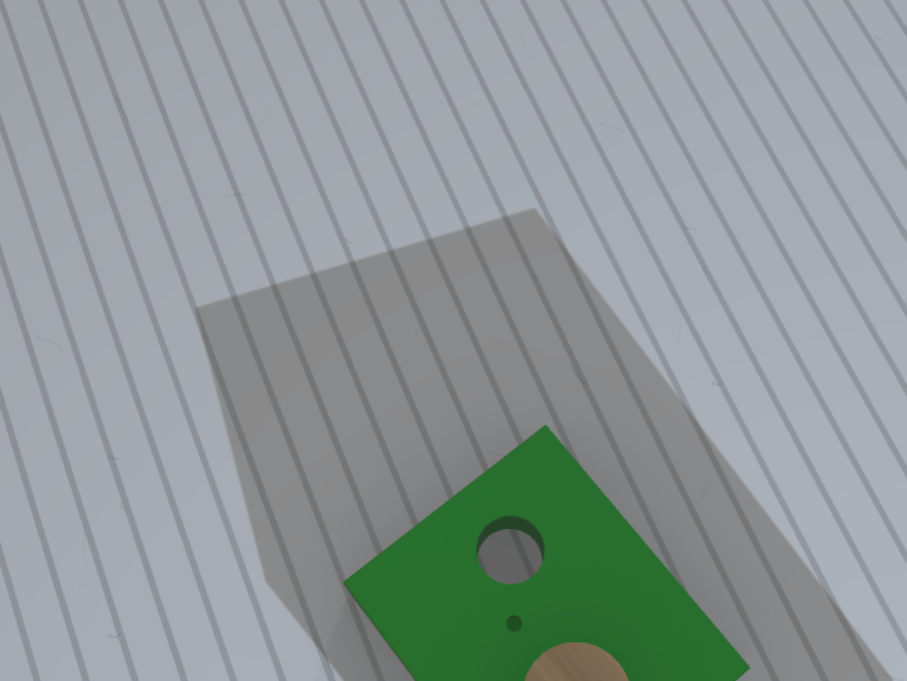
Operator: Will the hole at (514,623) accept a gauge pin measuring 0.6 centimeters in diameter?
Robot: No.
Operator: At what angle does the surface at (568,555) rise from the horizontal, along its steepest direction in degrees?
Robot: ~0°.
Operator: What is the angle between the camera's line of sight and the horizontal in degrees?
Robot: ~70°.
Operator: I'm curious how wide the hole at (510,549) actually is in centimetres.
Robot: ~1.9 centimeters.
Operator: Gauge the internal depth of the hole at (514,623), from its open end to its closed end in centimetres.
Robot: ~0.4 centimeters.
